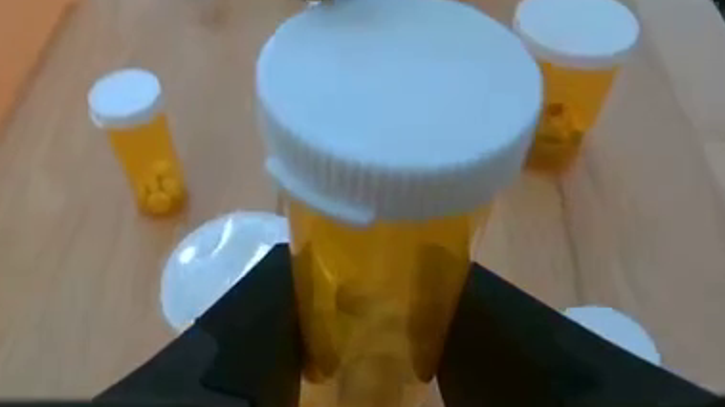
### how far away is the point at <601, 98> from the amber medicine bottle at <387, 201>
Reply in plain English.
Straight-line distance, the amber medicine bottle at <387, 201> to the point at <601, 98>: 22.0 cm.

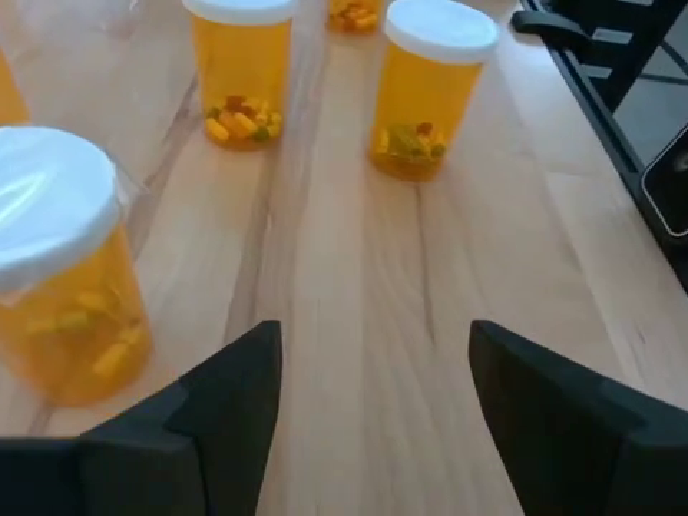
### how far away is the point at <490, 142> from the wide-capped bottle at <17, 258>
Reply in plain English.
Straight-line distance, the wide-capped bottle at <17, 258> to the point at <490, 142>: 22.5 cm.

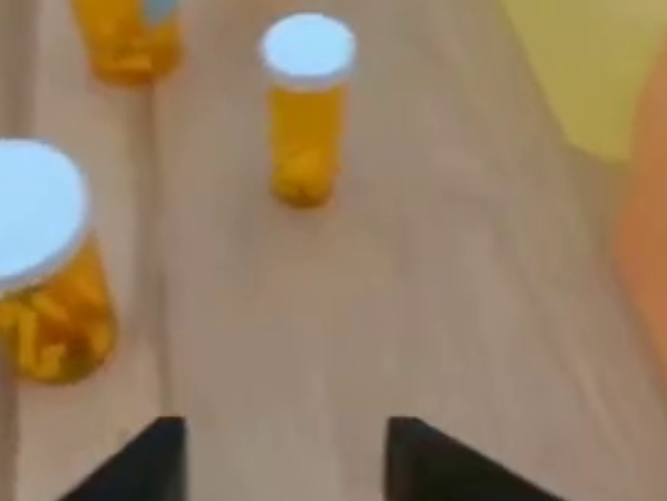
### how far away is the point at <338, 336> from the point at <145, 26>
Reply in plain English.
Straight-line distance, the point at <145, 26> to the point at <338, 336>: 13.5 cm.

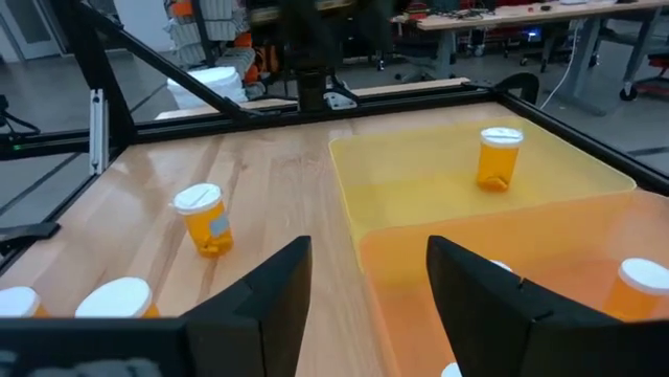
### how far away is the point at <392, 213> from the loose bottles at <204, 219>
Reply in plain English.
Straight-line distance, the loose bottles at <204, 219> to the point at <392, 213>: 20.4 cm.

